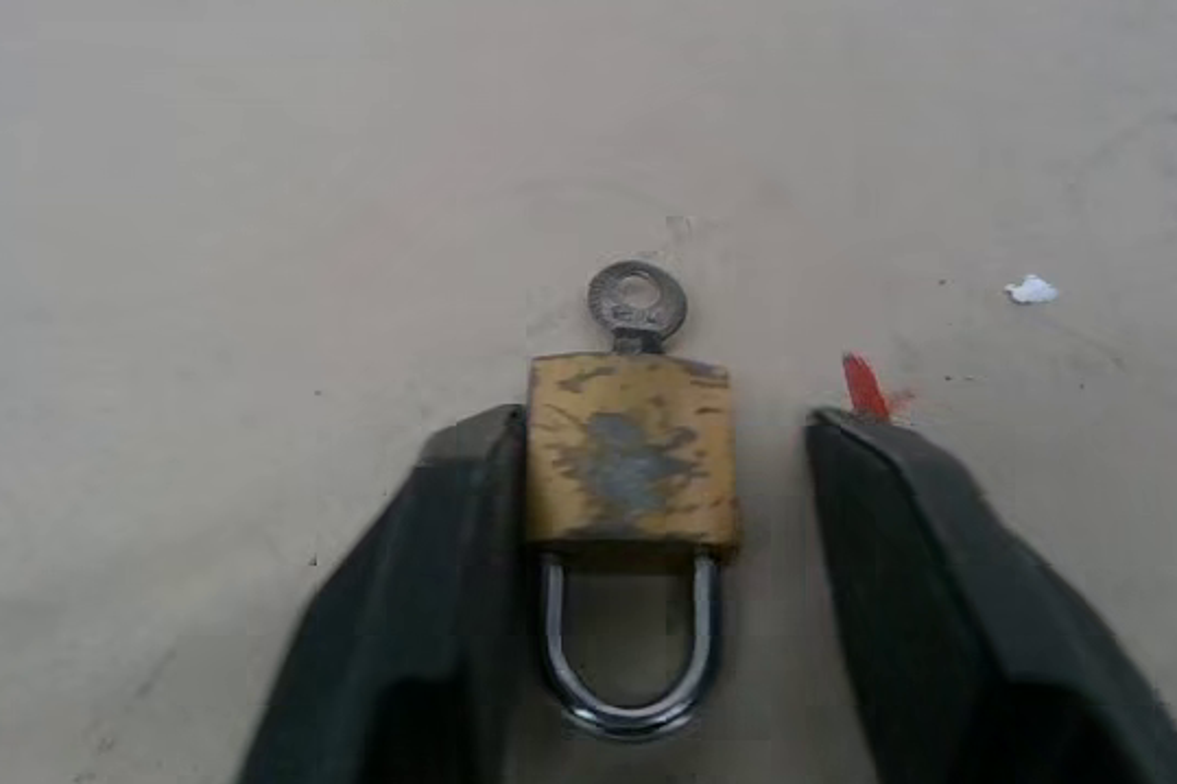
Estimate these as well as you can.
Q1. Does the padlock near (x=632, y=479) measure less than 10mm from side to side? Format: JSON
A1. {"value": false}

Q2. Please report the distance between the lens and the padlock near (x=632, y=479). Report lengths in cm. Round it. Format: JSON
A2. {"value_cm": 10}

